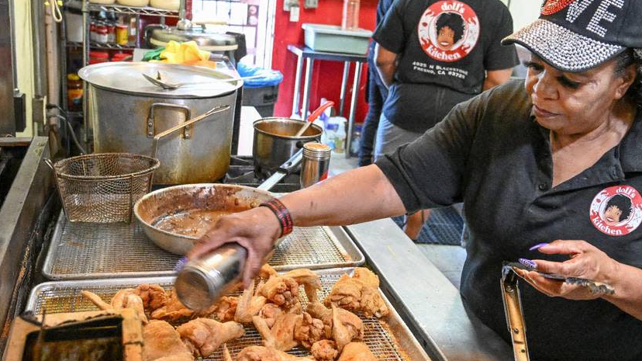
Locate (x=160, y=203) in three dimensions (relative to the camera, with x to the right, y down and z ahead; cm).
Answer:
(-52, 8, 198)

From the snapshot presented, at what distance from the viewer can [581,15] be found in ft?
4.45

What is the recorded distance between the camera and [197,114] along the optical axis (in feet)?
7.05

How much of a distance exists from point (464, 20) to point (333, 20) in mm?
4029

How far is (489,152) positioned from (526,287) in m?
0.38

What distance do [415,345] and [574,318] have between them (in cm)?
45

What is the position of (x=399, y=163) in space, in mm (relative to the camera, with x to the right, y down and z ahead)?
(225, -48, 1726)

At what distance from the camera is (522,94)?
1.66 metres

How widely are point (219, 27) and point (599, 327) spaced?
4.29 m

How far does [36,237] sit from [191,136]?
0.64 metres

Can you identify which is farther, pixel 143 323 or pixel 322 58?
pixel 322 58

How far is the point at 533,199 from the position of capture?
61.1 inches

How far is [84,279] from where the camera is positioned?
1.57 metres

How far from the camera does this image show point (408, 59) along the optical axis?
3958mm

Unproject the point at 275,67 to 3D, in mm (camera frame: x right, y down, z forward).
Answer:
(-556, -1389, 7612)

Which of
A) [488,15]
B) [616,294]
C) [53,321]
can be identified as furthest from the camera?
[488,15]

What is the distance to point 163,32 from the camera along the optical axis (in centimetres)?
400

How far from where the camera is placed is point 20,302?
1460 mm

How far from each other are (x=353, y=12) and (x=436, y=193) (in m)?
5.76

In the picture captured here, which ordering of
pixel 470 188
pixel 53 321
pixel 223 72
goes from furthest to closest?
pixel 223 72
pixel 470 188
pixel 53 321

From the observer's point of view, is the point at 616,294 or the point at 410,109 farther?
the point at 410,109

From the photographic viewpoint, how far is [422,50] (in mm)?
3888

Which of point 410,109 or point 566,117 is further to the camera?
point 410,109
